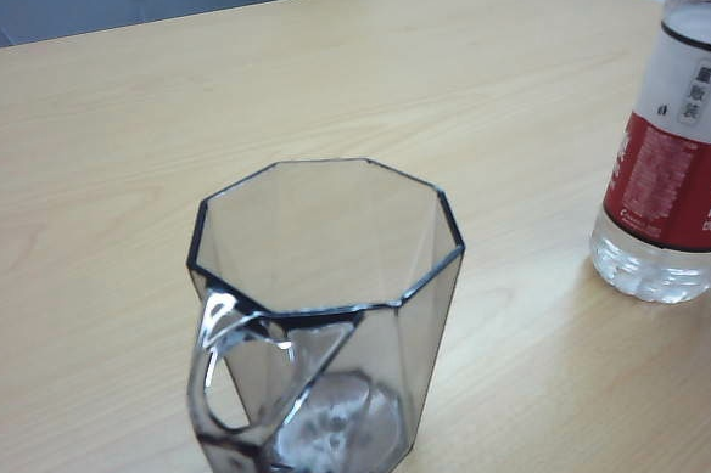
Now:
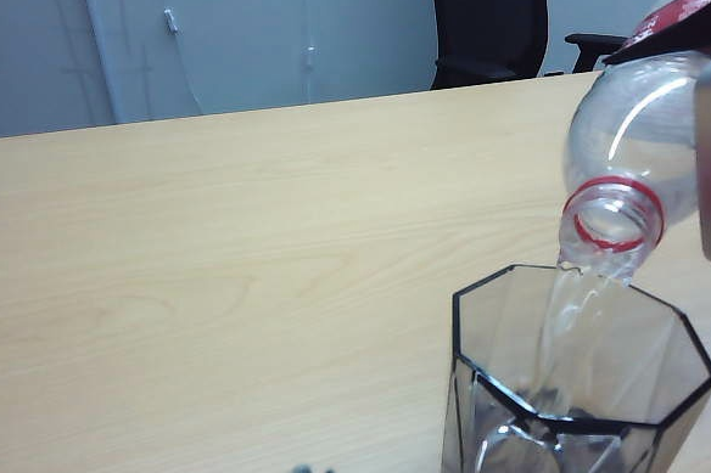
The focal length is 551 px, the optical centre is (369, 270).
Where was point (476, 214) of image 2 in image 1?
[302, 129]
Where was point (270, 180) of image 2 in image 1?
[69, 115]
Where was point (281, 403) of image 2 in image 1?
[76, 356]
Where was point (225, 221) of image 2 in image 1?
[12, 166]
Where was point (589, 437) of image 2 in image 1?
[322, 328]
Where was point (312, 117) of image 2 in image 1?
[121, 41]
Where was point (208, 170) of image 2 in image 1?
out of view
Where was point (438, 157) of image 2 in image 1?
[264, 73]
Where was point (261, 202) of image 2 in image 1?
[56, 140]
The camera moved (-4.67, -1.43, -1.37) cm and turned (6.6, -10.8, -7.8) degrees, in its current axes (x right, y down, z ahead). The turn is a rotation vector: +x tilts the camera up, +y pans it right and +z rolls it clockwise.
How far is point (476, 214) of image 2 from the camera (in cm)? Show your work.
Same point in image 1: (302, 129)
Lens distortion: small
Without the rotation = (302, 129) rotated by (-6.6, 10.8, 7.8) degrees = (421, 195)
Shift in x = 421 - 476 = -55 px
Pixels from centre = 421 - 369 = 52 px
Depth = (focal length * move right - pixels from centre * move ahead) / shift = (551 * (-4.67) - 52 * (-1.37)) / (-55) = (-2573.17 - (-71.24)) / (-55) = -2501.93 / (-55) = 45.5 cm
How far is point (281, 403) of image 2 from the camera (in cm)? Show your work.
Same point in image 1: (76, 356)
Lens distortion: small
Without the rotation = (76, 356) rotated by (-6.6, 10.8, 7.8) degrees = (182, 381)
Shift in x = 182 - 281 = -99 px
Pixels from centre = 182 - 369 = -187 px
Depth = (focal length * move right - pixels from centre * move ahead) / shift = (551 * (-4.67) - (-187) * (-1.37)) / (-99) = (-2573.17 - 256.19) / (-99) = -2829.36 / (-99) = 28.6 cm
